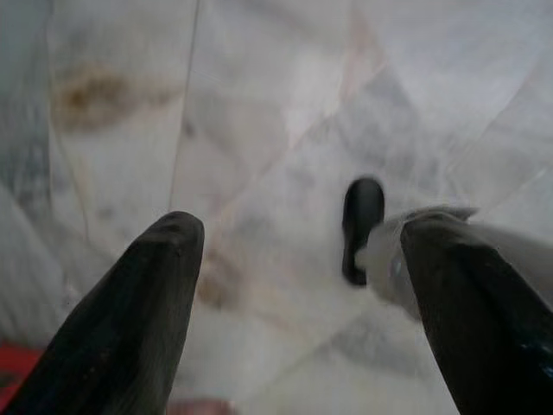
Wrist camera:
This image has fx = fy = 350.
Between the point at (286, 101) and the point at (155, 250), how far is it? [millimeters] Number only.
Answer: 582
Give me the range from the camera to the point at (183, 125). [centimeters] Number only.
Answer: 63.9
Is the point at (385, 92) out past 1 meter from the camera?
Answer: No
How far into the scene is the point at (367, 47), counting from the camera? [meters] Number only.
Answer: 0.600
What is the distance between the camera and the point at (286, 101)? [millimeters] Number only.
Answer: 618
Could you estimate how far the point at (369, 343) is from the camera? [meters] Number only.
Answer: 0.648
